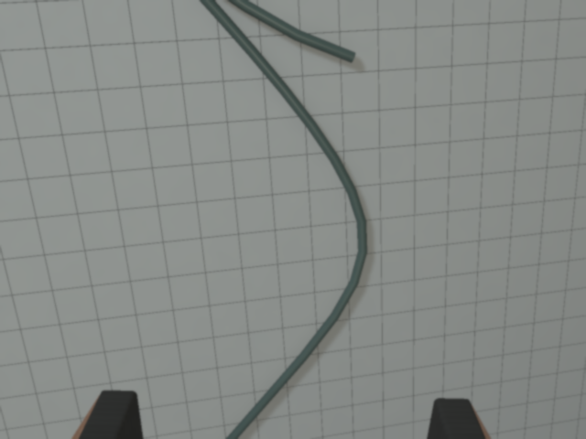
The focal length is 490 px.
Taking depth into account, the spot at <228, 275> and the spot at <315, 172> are 9.2 cm apart.
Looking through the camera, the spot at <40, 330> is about 32.9 cm away.
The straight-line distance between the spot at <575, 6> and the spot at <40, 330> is 41.5 cm.
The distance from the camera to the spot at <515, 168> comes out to 35.1 cm.
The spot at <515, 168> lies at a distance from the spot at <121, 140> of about 26.8 cm.
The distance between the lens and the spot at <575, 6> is 32.5 cm.
